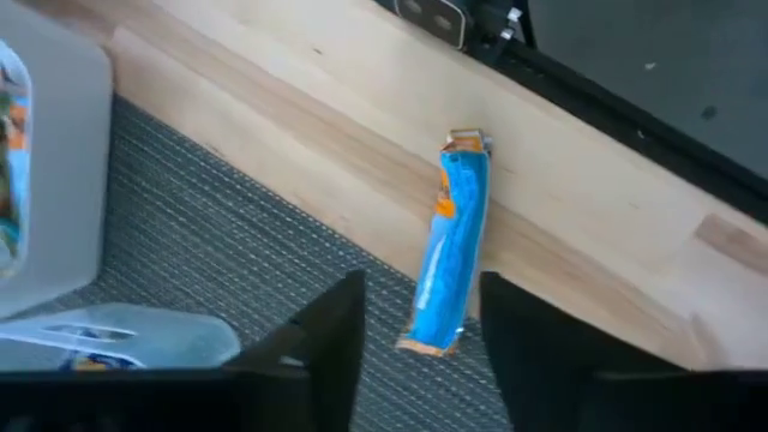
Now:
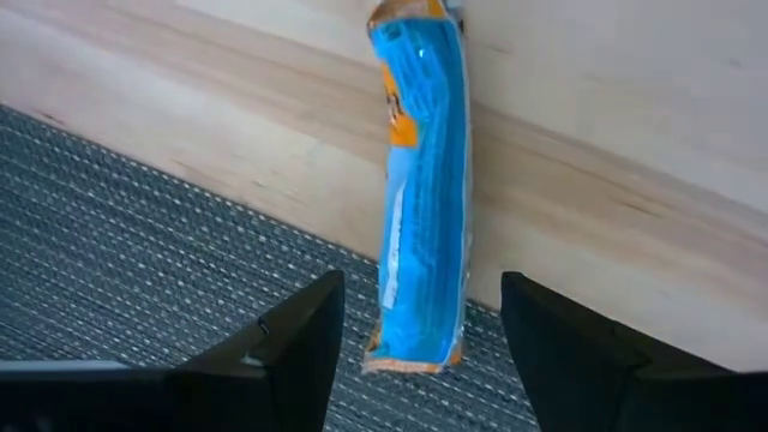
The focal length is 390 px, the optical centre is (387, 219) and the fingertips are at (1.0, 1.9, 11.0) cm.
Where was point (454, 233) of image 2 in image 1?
[467, 272]
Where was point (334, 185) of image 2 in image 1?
[394, 228]
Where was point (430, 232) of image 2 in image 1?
[454, 270]
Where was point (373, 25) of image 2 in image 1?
[444, 152]
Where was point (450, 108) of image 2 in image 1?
[477, 204]
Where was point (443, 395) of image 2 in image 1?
[439, 374]
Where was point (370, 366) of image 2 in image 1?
[400, 344]
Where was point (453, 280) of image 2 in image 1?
[462, 300]
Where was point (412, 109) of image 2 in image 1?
[455, 198]
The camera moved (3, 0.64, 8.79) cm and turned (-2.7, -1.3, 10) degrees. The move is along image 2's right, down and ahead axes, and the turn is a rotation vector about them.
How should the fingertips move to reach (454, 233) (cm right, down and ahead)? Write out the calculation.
Same point in image 1: (467, 272)
Lens distortion: small
Corrected for the turn = (467, 272) rotated by (2.7, 1.3, -10) degrees = (482, 238)
Disparity in x = 482 - 454 = 28 px
Pixels from centre = 482 - 387 = 95 px
Depth = (focal length × move right - pixels from centre × move ahead) / disparity = (390 × 3 - 95 × 8.79) / 28 = (1170 - 835.05) / 28 = 334.95 / 28 = 12.0 cm
Right of the camera = (x - centre x) × depth / focal length = (454 - 387) × 12.0 / 390 = 2.1 cm
Down from the camera = (y - centre y) × depth / focal length = (233 - 219) × 12.0 / 390 = 0.4 cm
Offset = (right, down, depth) - fingertips = (2.1, 0.4, 12.0) - (1.0, 1.9, 11.0) = (1.1, -1.5, 1.0) cm
Is that point where the fingertips would close? maybe
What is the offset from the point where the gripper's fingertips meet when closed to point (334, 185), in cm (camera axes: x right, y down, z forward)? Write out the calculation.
Same point in image 1: (394, 228)
Lens distortion: small
Corrected for the turn = (394, 228) rotated by (2.7, 1.3, -10) degrees = (403, 208)
Disparity in x = 403 - 334 = 69 px
Pixels from centre = 403 - 387 = 16 px
Depth = (focal length × move right - pixels from centre × move ahead) / disparity = (390 × 3 - 16 × 8.79) / 69 = (1170 - 140.64) / 69 = 1029.36 / 69 = 14.9 cm
Right of the camera = (x - centre x) × depth / focal length = (334 - 387) × 14.9 / 390 = -2.0 cm
Down from the camera = (y - centre y) × depth / focal length = (185 - 219) × 14.9 / 390 = -1.3 cm
Offset = (right, down, depth) - fingertips = (-2.0, -1.3, 14.9) - (1.0, 1.9, 11.0) = (-3.0, -3.2, 3.9) cm
Is that point where the fingertips would close? no
